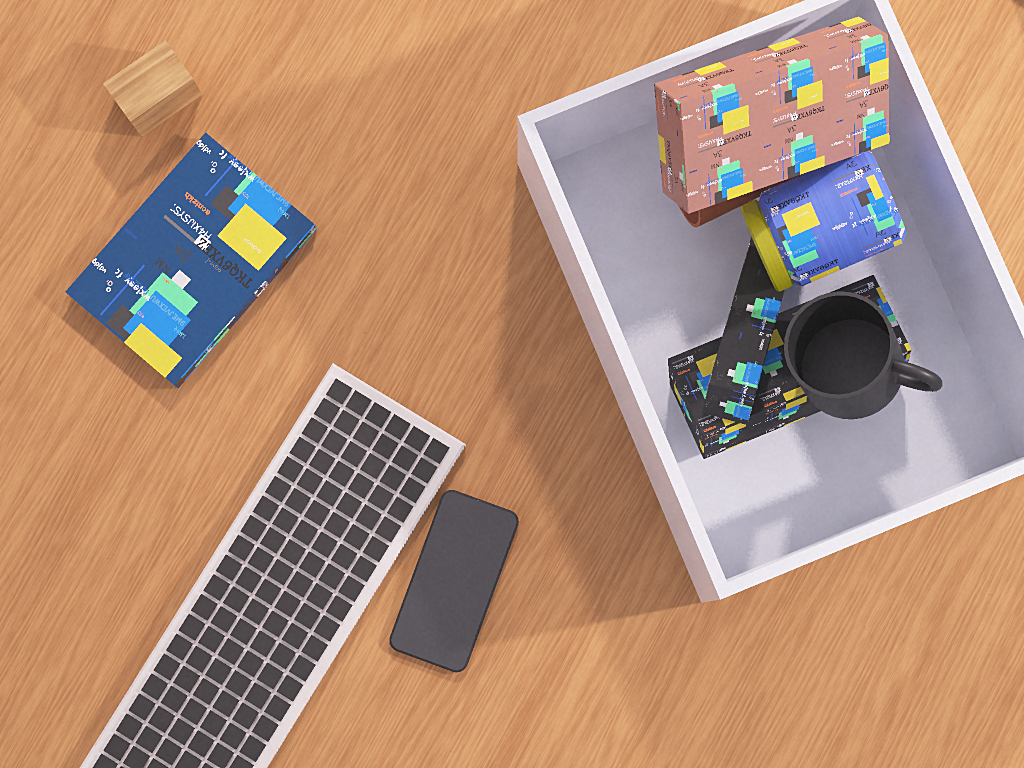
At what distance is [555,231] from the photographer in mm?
1734

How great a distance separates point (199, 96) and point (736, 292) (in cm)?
49.0

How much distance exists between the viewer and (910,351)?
5.673 feet

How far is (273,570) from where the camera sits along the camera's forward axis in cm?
177.2

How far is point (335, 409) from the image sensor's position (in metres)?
1.79

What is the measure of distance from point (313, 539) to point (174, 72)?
403 mm

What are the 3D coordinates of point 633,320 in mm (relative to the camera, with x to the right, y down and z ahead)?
(102, -53, 1809)

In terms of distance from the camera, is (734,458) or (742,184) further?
(734,458)

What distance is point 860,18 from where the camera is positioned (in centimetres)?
165.4

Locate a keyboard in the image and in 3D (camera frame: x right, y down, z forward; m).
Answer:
(283, 585), at (-0.188, 0.166, 1.773)

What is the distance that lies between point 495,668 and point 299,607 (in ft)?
0.56

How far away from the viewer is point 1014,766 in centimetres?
176.8

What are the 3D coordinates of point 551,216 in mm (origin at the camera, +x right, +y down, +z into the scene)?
(31, -133, 1715)

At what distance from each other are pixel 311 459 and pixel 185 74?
335 millimetres

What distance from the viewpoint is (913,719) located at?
1.77 m

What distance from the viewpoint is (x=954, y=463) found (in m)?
1.79

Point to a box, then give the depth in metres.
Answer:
(773,113), 1.615 metres

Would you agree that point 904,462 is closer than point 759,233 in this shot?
No
